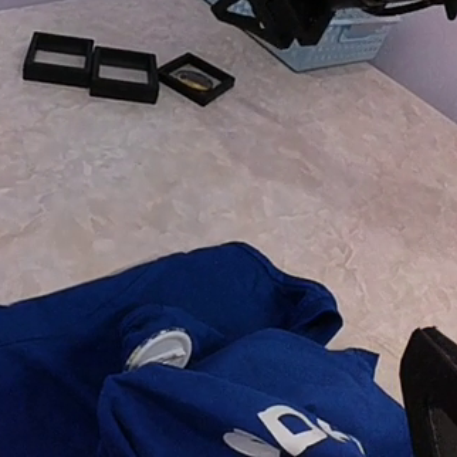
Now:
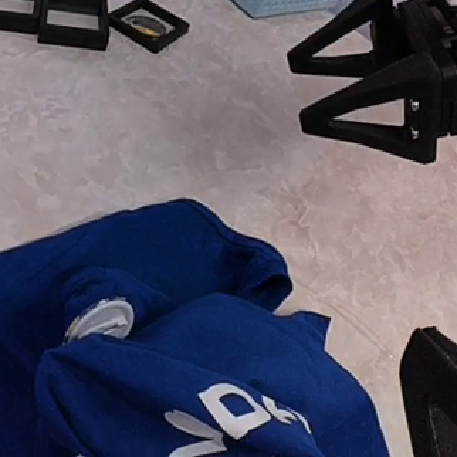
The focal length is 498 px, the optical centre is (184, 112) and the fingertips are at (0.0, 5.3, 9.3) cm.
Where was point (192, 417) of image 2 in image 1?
[251, 435]
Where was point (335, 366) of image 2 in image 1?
[385, 397]
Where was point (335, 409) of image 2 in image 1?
[385, 436]
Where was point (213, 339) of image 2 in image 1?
[268, 370]
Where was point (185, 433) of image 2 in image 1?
[243, 454]
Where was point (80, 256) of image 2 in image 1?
[136, 295]
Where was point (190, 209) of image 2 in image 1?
[242, 252]
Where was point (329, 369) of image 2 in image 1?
[380, 400]
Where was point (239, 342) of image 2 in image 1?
[292, 373]
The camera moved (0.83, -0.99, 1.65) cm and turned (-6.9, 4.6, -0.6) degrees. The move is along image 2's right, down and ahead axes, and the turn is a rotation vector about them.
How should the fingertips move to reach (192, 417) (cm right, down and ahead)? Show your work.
In image 1: (251, 435)
Lens distortion: too large to triangulate
Depth by eye ~ 16.7 cm
Right of the camera ~ 0.3 cm
Down from the camera ~ 11.7 cm
Offset = (right, down, depth) - fingertips = (0.3, 11.7, 16.7) - (0.0, 5.3, 9.3) = (0.3, 6.4, 7.4) cm
Between the fingers? no
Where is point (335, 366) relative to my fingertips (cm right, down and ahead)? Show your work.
In image 1: (385, 397)
Lens distortion: too large to triangulate
Depth by eye ~ 25.6 cm
Right of the camera ~ 8.9 cm
Down from the camera ~ 14.9 cm
Offset = (right, down, depth) - fingertips = (8.9, 14.9, 25.6) - (0.0, 5.3, 9.3) = (8.9, 9.6, 16.3) cm
Between the fingers? no
